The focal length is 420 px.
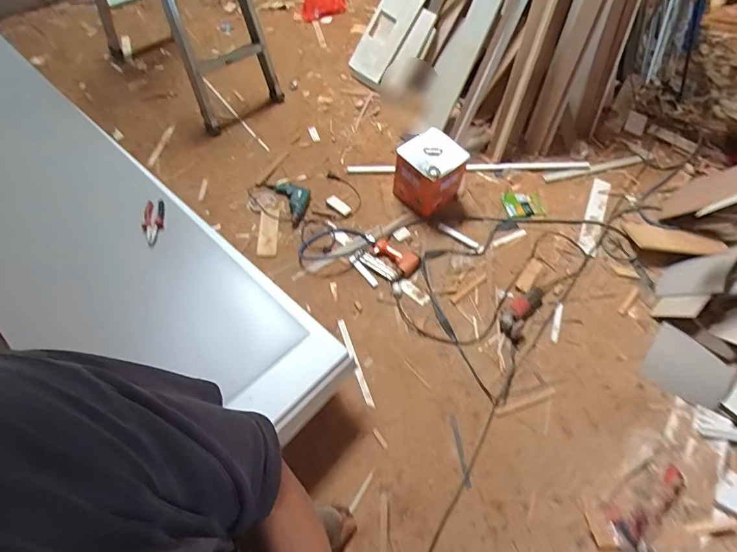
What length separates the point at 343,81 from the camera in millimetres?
2468

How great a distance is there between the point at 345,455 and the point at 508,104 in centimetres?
177.2

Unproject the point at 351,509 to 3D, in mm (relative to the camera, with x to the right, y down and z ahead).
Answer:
(-51, 692, 1235)

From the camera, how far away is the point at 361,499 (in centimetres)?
125.1

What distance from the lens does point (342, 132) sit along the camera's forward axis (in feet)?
7.28

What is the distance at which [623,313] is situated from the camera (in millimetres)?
1634

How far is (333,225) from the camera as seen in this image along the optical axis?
184.5 centimetres

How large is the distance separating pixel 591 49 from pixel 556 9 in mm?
246

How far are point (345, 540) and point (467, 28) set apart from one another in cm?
231.6

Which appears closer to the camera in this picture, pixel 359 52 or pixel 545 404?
pixel 545 404

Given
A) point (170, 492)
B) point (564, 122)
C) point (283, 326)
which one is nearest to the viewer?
point (170, 492)

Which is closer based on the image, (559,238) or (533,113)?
(559,238)

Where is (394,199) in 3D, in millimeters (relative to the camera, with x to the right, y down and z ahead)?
(121, -354, 1921)

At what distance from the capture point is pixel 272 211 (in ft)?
6.12

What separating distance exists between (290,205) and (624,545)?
1.65 m

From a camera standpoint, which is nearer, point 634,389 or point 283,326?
point 283,326

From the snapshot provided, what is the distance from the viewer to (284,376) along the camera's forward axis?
117.3cm

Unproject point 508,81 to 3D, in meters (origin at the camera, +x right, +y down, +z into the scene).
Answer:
(0.684, -0.949, 2.034)

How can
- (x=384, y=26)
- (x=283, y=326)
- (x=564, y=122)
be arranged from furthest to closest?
(x=384, y=26)
(x=564, y=122)
(x=283, y=326)

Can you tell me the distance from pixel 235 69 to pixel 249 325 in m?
1.47

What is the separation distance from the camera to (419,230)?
1.86 m

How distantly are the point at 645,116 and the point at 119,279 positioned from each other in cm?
271.3

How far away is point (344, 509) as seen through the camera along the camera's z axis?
4.021ft
